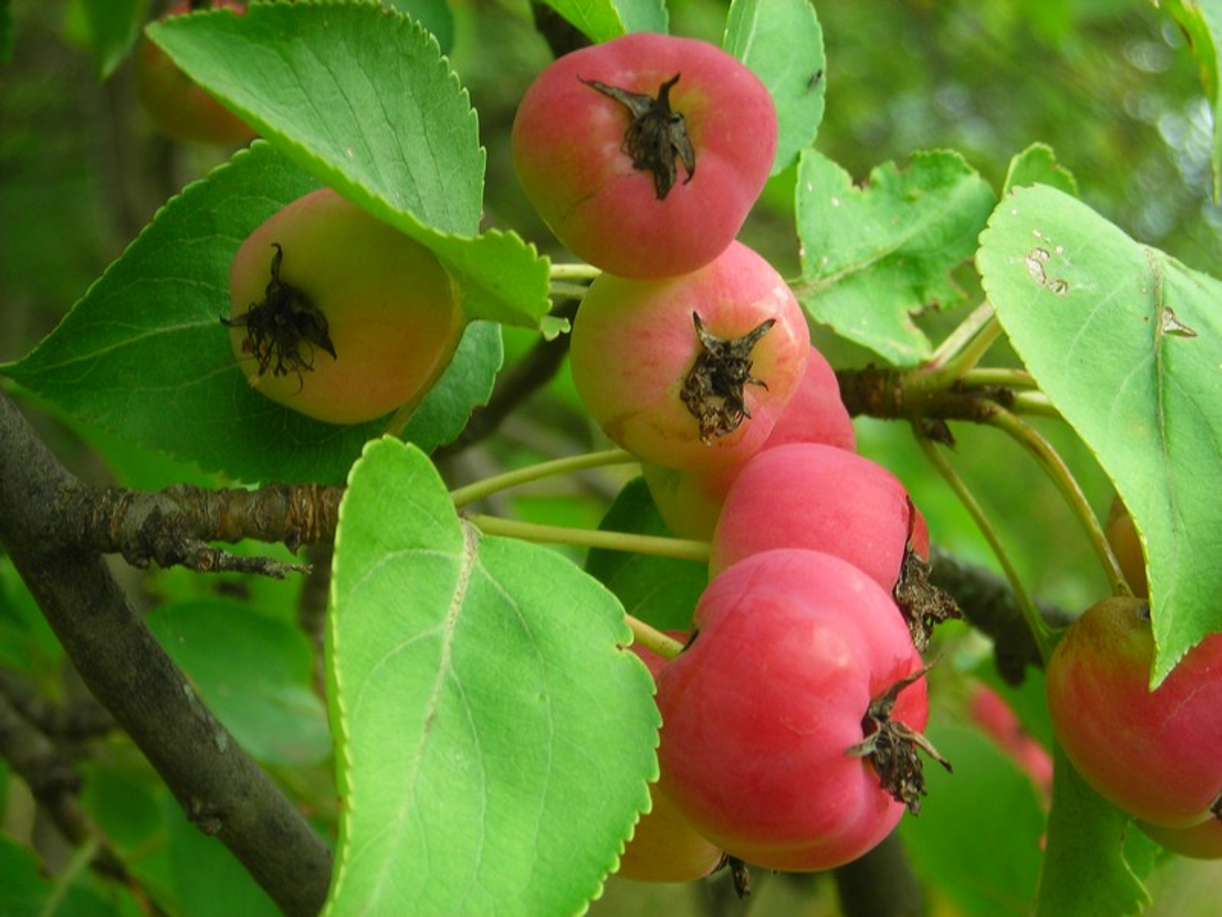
The range from the camera to the green leaf at (886,246) is 0.265 meters.
The 3D distance between the crab apple at (795,714) and the green leaf at (886,246) comes to 0.095 meters.
Looking through the camera, the crab apple at (795,714) is about 0.185 meters away.
From the lens, the green twig at (593,538) is about 0.214 meters away.
Judging by eye, point (752,766) is 0.185 meters from the camera.
The range from the camera to point (901,271) is 0.265 meters.
